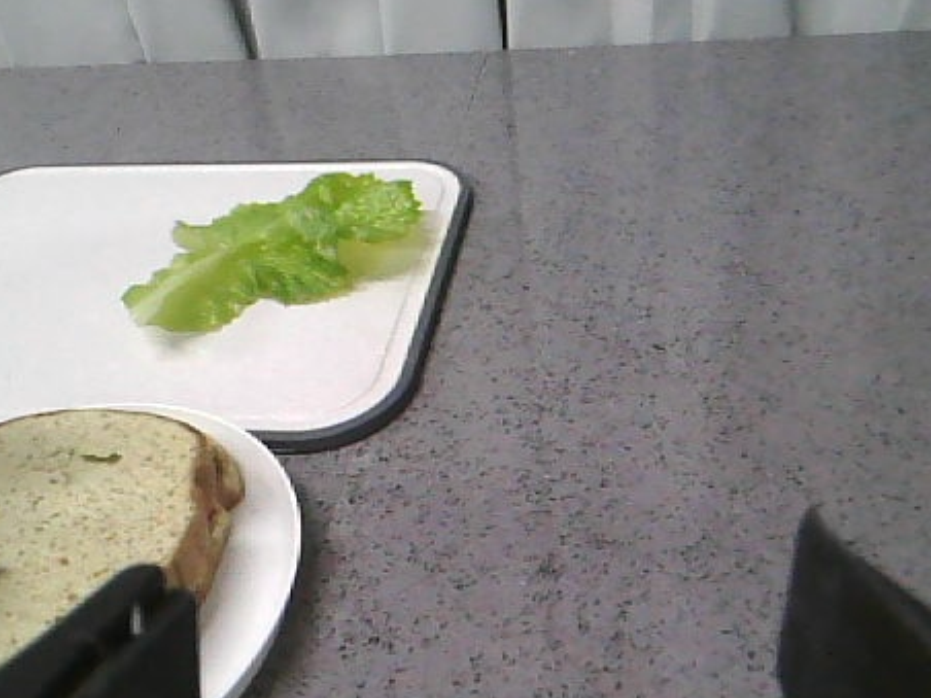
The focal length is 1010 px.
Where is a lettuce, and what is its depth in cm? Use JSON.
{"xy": [237, 260], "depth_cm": 50.3}
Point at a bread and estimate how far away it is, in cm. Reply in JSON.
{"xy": [73, 497], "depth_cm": 34.8}
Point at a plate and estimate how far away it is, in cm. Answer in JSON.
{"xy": [248, 600], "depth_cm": 33.9}
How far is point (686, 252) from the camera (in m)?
0.507
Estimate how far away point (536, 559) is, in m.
0.358
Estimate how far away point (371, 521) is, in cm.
38.0
